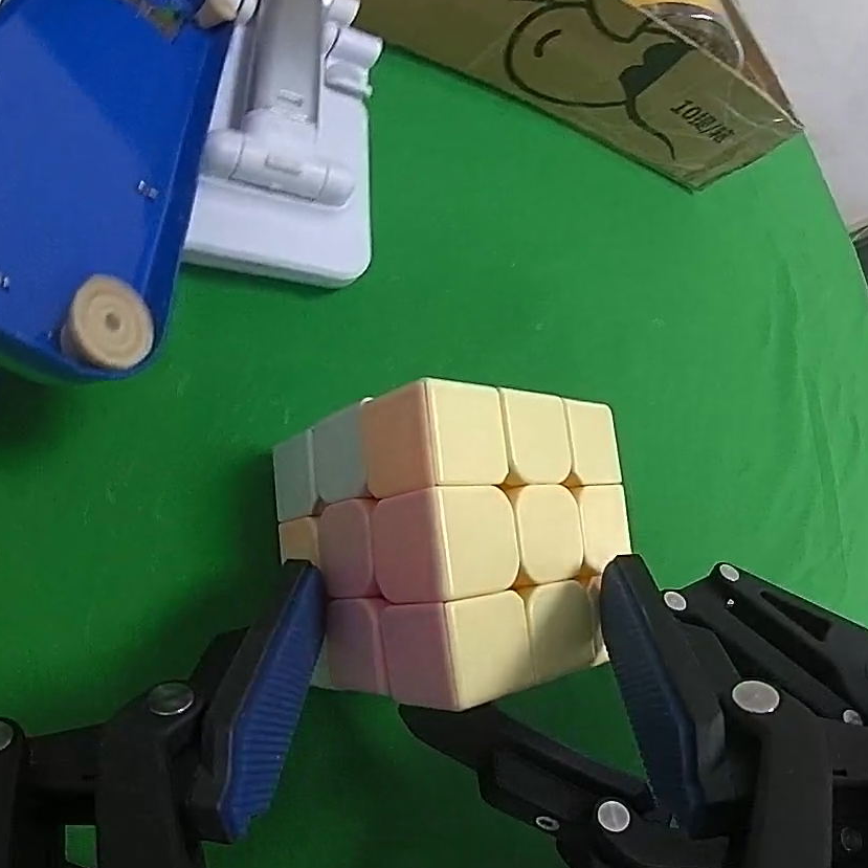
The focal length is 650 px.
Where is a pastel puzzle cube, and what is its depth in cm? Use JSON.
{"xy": [463, 536], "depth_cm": 10.8}
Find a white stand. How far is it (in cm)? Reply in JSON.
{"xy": [295, 138], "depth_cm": 15.3}
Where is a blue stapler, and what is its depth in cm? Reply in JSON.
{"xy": [44, 170], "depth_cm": 9.1}
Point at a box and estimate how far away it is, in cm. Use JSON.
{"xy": [568, 23], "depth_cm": 21.2}
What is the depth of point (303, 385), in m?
0.162
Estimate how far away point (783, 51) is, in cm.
139.6
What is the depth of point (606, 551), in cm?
13.1
